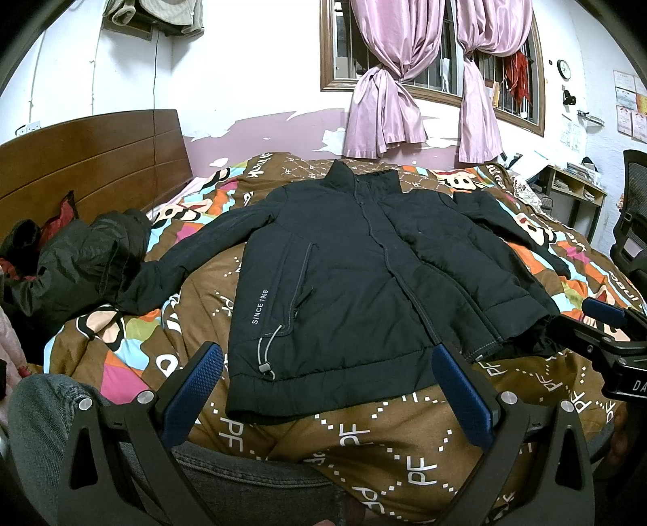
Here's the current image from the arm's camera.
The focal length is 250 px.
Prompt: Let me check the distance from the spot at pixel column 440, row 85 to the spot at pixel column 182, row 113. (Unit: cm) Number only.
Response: 164.6

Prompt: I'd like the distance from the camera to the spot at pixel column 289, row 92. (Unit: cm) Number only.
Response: 112.5

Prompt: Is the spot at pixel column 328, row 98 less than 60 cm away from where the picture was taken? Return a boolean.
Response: false

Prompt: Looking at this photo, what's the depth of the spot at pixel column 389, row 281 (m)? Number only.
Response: 0.308

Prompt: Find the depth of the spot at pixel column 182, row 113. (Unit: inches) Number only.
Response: 43.5

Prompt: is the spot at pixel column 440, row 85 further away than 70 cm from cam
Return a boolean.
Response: true

